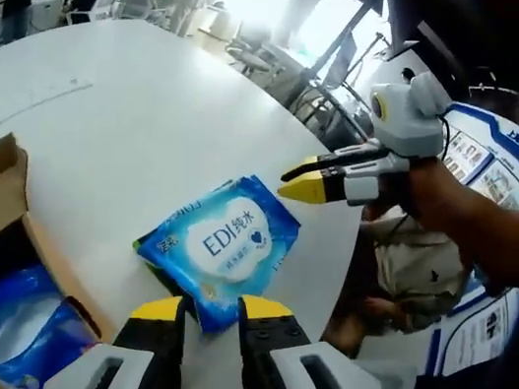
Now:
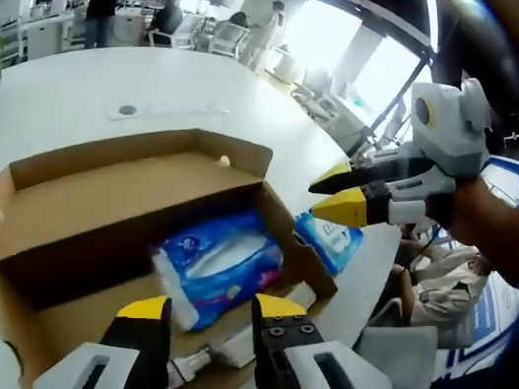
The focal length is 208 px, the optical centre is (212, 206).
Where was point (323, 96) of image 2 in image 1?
[262, 47]
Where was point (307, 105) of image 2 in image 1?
[243, 58]
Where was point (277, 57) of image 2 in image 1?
[211, 15]
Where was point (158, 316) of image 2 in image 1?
on the gripper
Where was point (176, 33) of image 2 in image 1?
[94, 9]
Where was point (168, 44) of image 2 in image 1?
[86, 21]
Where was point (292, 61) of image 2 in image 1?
[229, 17]
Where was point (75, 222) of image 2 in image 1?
out of view
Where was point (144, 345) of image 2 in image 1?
on the gripper
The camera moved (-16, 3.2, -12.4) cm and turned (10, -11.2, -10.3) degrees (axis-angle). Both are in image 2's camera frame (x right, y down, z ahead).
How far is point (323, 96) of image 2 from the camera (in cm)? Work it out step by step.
In image 1: (262, 47)
Lens distortion: too large to triangulate
Depth by eye ≈ 229.4 cm
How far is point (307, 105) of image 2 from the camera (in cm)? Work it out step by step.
In image 1: (243, 58)
Lens distortion: too large to triangulate
Depth by eye ≈ 212.3 cm
